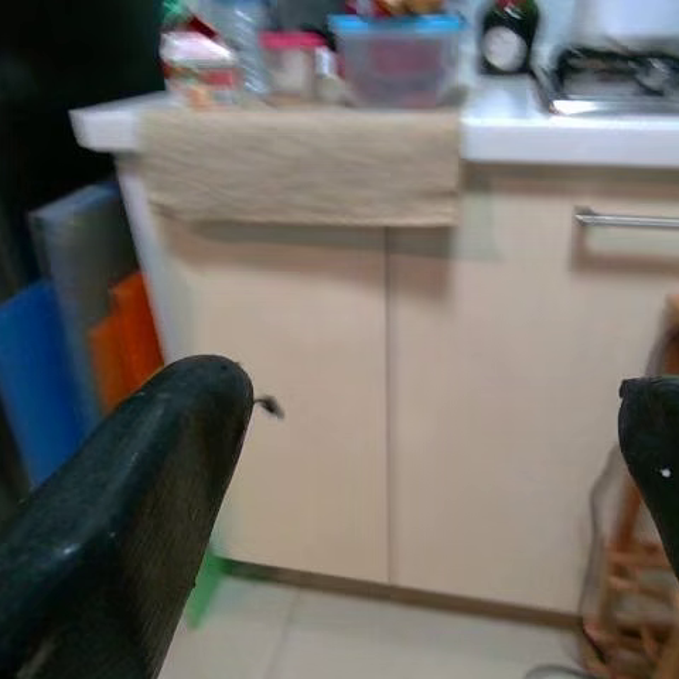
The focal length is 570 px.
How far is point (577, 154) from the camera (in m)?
0.53
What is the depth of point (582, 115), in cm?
55.3
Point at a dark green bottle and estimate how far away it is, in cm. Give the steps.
Position in the image: (511, 20)
Opposite edges: (481, 37), (535, 37)
Apparent size = 535 - 481 = 54 px
True size: about 8.5 cm
Distance from the camera = focal length * true size / apparent size = 570 * 8.5 / 54 = 89.7 cm
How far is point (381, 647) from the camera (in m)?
0.85
